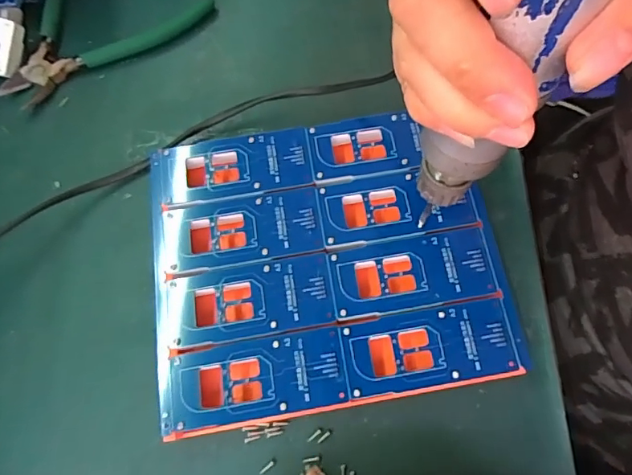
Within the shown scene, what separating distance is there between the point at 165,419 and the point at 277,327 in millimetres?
69

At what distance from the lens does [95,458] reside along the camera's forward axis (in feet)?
0.89

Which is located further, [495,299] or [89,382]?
[89,382]

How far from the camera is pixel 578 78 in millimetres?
132

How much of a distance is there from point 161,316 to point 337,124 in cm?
14.9

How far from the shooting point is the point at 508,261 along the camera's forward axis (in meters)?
0.29

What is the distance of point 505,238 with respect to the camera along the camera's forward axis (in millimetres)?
289

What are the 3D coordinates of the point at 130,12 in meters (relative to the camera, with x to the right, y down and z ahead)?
(-0.137, -0.167, 0.359)

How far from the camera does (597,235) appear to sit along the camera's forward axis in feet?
0.86

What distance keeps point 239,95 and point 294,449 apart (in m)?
0.22

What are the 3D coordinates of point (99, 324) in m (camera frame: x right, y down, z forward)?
(-0.124, 0.050, 0.292)

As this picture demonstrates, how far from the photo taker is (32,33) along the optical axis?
359mm

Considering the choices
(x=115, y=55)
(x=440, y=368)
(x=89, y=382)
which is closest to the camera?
(x=440, y=368)

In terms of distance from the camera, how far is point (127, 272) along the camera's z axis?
0.982 ft

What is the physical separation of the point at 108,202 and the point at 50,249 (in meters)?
0.04

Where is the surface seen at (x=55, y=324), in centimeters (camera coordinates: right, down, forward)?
(-15.0, 4.9, 29.3)

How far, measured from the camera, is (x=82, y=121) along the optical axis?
33.4 centimetres

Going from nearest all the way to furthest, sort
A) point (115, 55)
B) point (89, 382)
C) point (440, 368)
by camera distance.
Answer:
point (440, 368), point (89, 382), point (115, 55)

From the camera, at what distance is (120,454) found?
27.1cm

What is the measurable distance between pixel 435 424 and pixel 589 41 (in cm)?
20.5

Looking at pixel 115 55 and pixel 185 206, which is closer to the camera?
pixel 185 206

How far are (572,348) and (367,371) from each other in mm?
140

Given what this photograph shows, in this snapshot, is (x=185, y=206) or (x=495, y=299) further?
(x=185, y=206)
